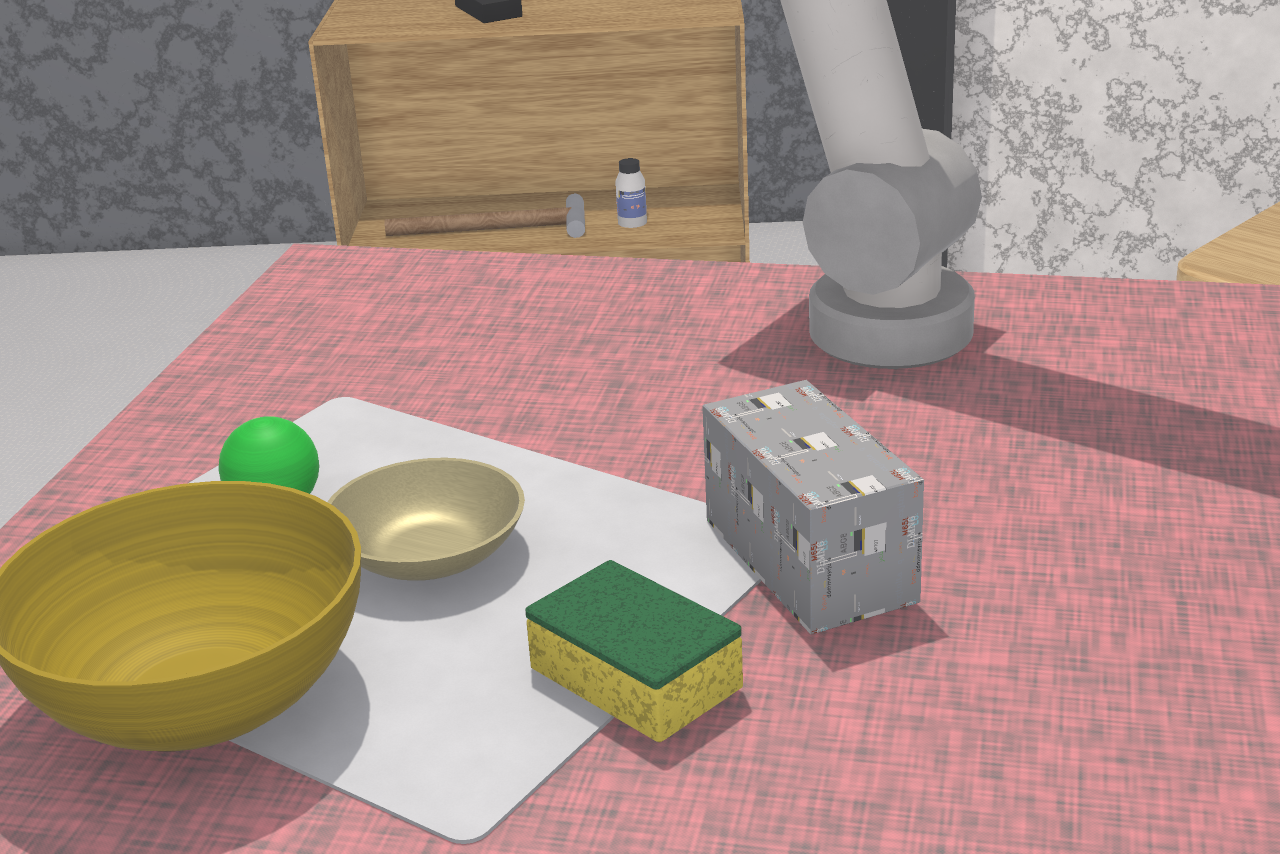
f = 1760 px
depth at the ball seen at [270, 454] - 38.8 inches
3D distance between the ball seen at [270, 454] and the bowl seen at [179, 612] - 4.6 inches
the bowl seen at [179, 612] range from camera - 35.7 inches
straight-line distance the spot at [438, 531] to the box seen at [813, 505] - 9.4 inches
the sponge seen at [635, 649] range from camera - 32.2 inches
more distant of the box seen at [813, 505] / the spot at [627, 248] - the spot at [627, 248]
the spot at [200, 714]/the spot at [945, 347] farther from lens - the spot at [945, 347]
